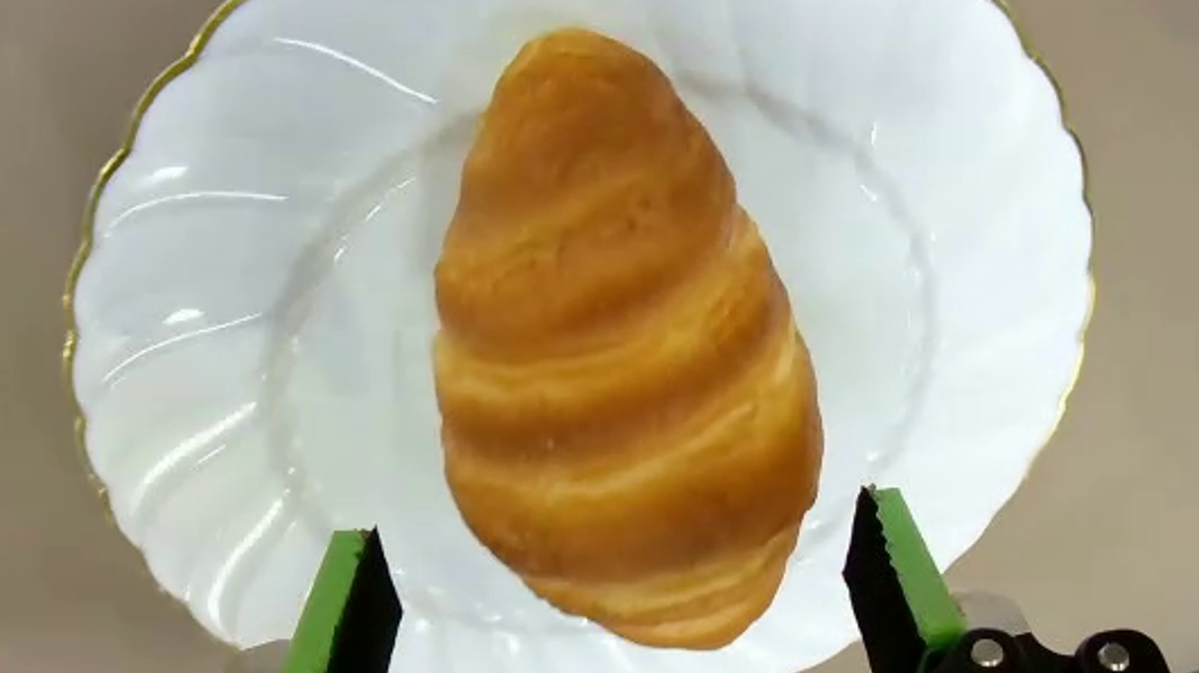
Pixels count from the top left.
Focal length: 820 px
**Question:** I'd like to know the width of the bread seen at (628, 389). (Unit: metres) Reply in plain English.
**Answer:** The breadth of the bread seen at (628, 389) is about 0.061 metres.

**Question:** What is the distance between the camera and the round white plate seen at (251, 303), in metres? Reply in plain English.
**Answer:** The round white plate seen at (251, 303) appears at a camera distance of 0.140 metres.

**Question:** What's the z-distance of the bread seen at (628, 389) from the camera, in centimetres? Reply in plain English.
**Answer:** Relative to the camera, the bread seen at (628, 389) sits at a depth of 12.2 centimetres.

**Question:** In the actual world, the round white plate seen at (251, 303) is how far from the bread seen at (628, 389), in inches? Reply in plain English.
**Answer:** The distance from the round white plate seen at (251, 303) to the bread seen at (628, 389) is 2.7 inches.

